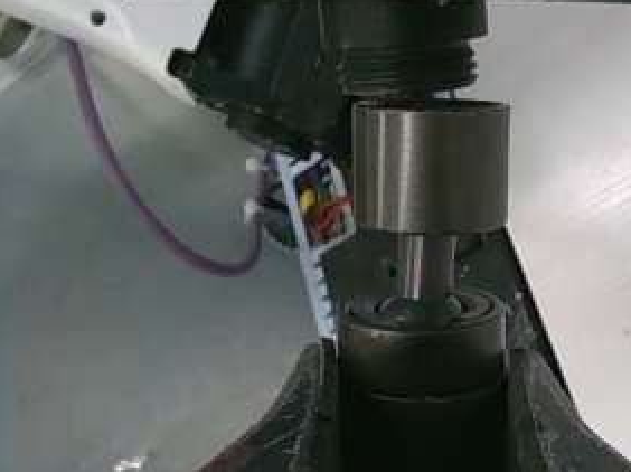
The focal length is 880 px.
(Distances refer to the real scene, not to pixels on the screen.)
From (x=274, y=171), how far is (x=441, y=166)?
1.536ft

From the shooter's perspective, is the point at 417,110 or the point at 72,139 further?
the point at 72,139

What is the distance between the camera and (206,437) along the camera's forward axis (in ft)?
1.858

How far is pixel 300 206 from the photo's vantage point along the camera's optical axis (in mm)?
562

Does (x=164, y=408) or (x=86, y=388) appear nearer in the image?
(x=164, y=408)

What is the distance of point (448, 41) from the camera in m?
0.120

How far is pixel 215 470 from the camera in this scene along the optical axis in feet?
0.310

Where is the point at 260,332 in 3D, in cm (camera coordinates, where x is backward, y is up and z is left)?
(-55.9, -6.0, 3.3)

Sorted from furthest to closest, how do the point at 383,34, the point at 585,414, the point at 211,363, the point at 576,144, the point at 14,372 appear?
the point at 14,372 → the point at 211,363 → the point at 576,144 → the point at 585,414 → the point at 383,34

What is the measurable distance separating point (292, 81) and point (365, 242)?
0.454 ft

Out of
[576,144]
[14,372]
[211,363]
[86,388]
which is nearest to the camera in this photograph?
[576,144]

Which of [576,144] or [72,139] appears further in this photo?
[72,139]

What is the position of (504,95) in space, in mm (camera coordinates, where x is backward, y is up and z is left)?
(-488, 80, -107)

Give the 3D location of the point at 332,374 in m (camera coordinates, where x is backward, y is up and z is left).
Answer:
(-0.129, -0.020, -0.003)

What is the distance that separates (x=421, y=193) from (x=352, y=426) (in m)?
0.034

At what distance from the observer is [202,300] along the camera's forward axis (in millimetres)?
598

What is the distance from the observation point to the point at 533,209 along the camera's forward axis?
0.458 metres

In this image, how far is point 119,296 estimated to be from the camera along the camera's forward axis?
2.143 ft

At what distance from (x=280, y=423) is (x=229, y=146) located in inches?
20.44

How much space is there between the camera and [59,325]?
688 millimetres

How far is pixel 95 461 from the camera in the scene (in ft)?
2.058

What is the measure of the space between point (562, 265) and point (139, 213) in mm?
332

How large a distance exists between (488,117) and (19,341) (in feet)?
2.137
